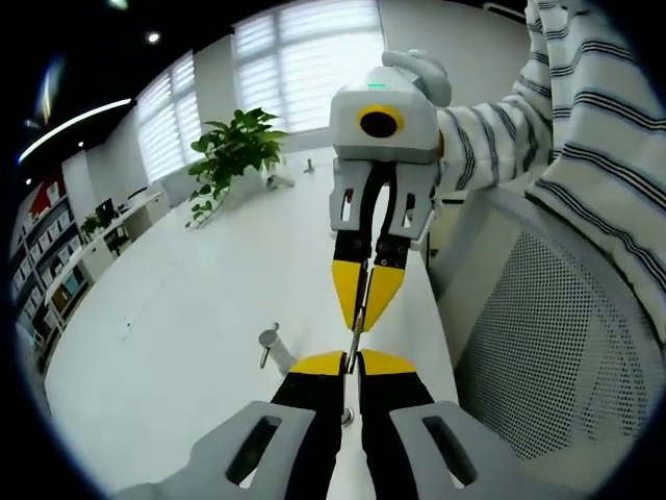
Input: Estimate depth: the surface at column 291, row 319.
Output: ~11.3 in
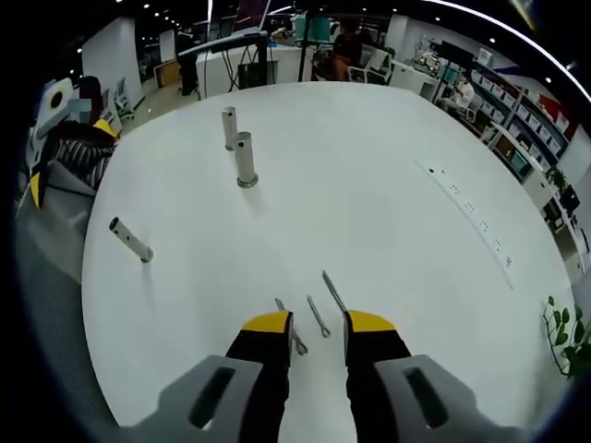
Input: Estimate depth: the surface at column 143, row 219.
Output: ~7.2 in
